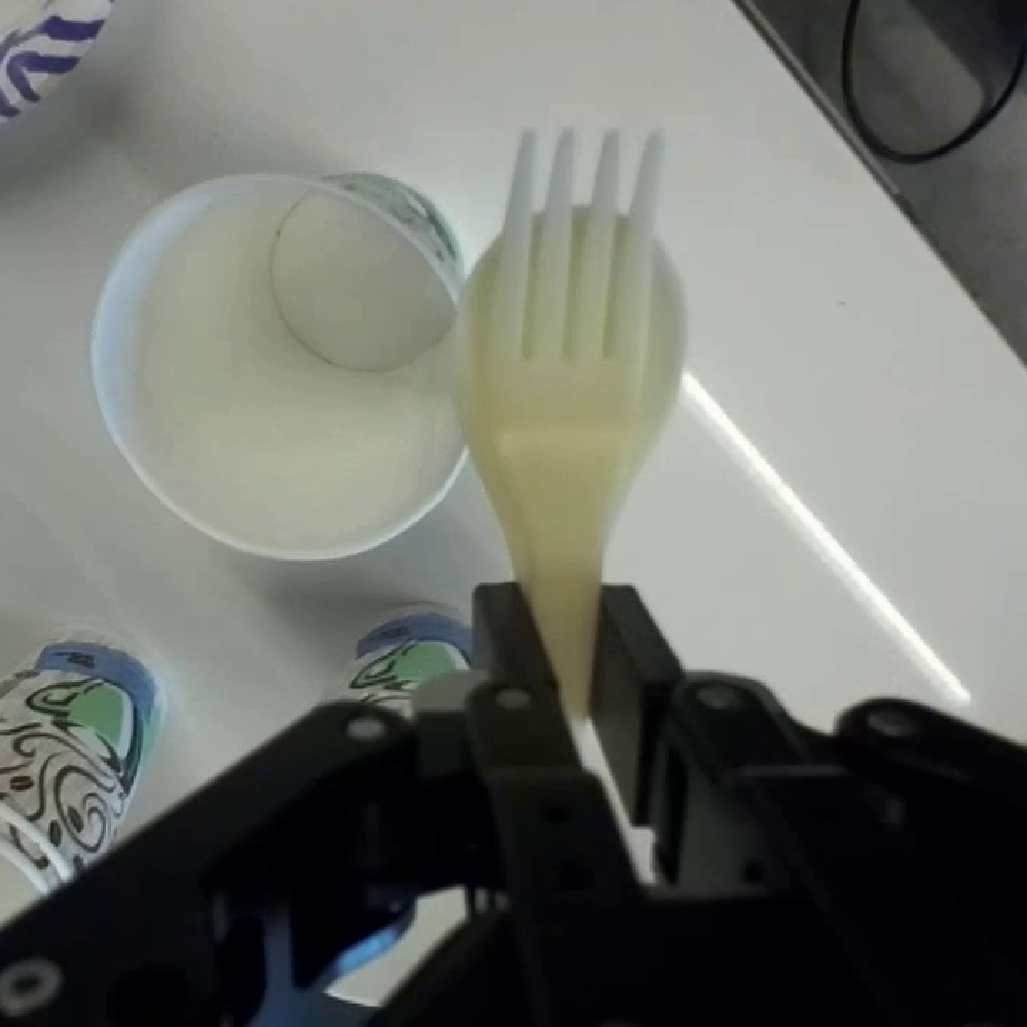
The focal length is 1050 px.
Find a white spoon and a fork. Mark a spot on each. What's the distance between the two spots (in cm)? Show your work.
White spoon: pixel (484, 327), depth ≈ 18.4 cm
Fork: pixel (566, 394), depth ≈ 17.9 cm
Gap across the image ≈ 1.8 cm
Depth gap = 18.4 - 17.9 = 0.5 cm
Total distance = √(gap across the image² + depth gap²) = √(1.8² + 0.5²) = 1.9 cm
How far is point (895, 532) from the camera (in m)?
0.338
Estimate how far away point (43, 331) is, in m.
0.356
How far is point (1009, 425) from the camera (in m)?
0.318
